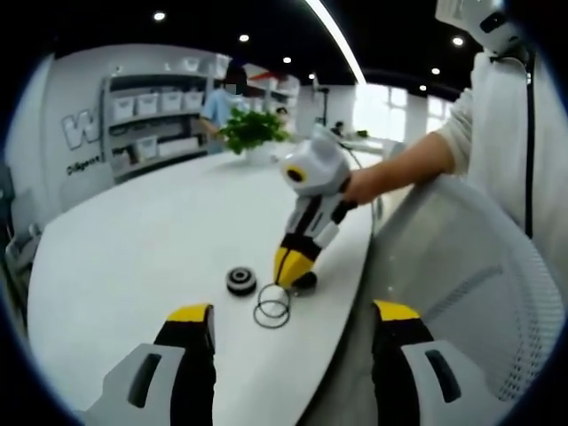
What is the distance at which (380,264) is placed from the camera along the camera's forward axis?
0.308 metres

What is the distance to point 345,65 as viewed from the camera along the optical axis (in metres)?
3.309

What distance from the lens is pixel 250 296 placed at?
9.19 inches

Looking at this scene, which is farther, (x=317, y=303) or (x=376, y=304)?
(x=317, y=303)

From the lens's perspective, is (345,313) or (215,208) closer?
(345,313)

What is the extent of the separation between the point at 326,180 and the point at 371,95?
4.978 m

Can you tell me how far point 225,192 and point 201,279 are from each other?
383mm

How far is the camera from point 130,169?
150.0cm

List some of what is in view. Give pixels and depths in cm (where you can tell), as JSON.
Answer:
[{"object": "plant", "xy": [252, 131], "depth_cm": 82.2}, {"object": "strip light", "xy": [334, 36]}]

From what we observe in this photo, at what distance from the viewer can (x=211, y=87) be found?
1.968m

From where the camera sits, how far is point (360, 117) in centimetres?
394.9

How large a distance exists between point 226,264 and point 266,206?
0.234 metres

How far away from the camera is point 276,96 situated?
3.432 metres

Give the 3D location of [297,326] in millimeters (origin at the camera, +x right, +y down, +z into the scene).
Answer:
(11, 128, 196)

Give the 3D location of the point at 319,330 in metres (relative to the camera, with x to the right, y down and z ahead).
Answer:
(0.036, 0.132, 0.190)

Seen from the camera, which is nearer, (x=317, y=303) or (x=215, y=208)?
(x=317, y=303)

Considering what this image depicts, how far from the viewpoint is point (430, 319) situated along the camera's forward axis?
0.115m

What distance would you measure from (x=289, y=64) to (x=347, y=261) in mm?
5151
